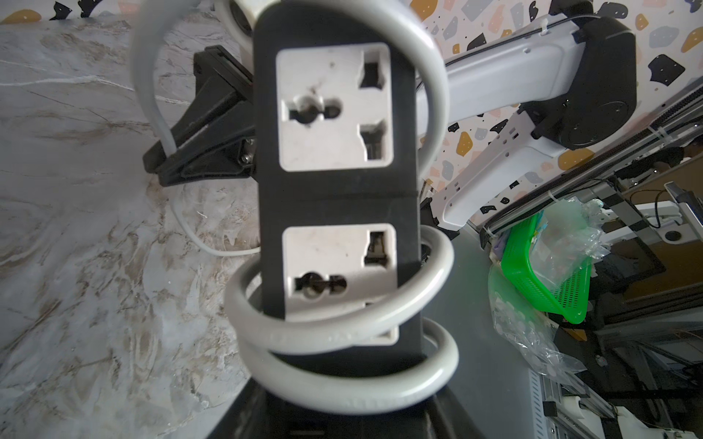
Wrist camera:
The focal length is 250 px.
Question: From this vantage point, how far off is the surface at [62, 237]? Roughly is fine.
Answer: 12 inches

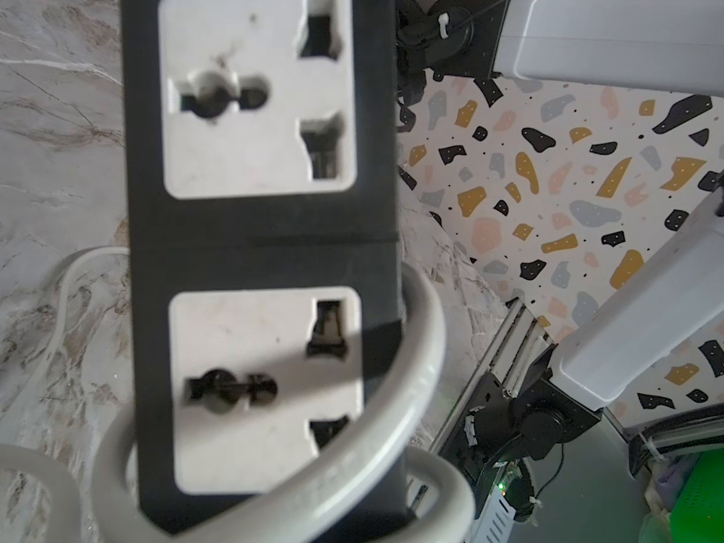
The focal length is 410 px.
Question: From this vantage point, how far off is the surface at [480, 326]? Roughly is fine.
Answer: 28 inches

